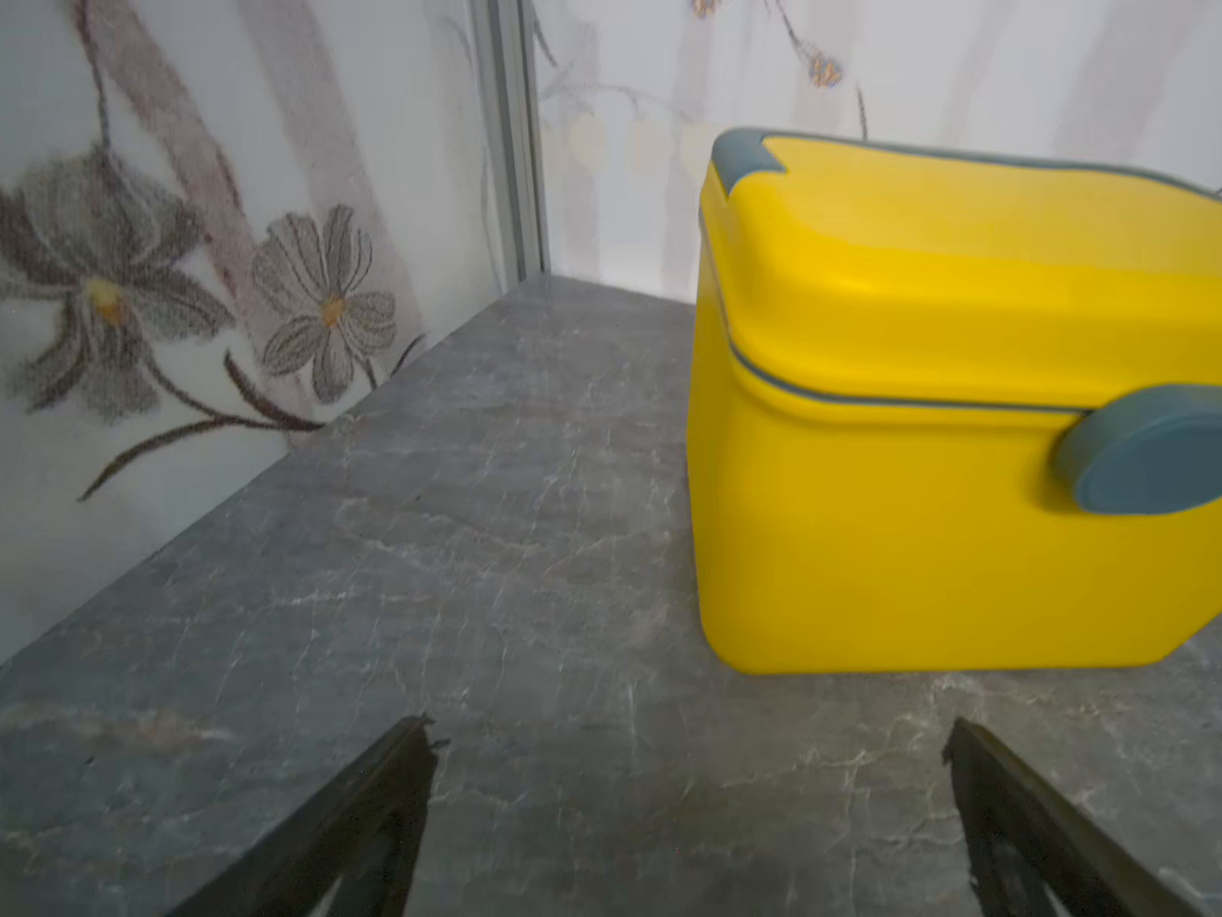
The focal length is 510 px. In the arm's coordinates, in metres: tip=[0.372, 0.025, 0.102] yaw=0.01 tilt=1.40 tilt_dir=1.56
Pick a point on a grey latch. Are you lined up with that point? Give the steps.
Grey latch: at (1169, 448)
Spot straight below the gripper: (657, 901)
Offset right in the image ≈ 0.104 m
Offset up in the image ≈ 0.047 m
Image right, in the arm's axes = (cos(yaw), sin(yaw)) = (cos(0.01), sin(0.01)) = (1.000, 0.010)
Image up, in the arm's axes = (-sin(yaw), cos(yaw)) = (-0.010, 1.000)
Move = offset right × image right + offset up × image up = 0.104 × (1.000, 0.010) + 0.047 × (-0.010, 1.000) = (0.104, 0.048) m
Goal = tip + move = (0.372, 0.025) + (0.104, 0.048) = (0.476, 0.073) m
Distance to move = √(0.104² + 0.048²) = 0.115 m
Lined up (within 0.02 m)? 0.115 ≥ 0.02, so no
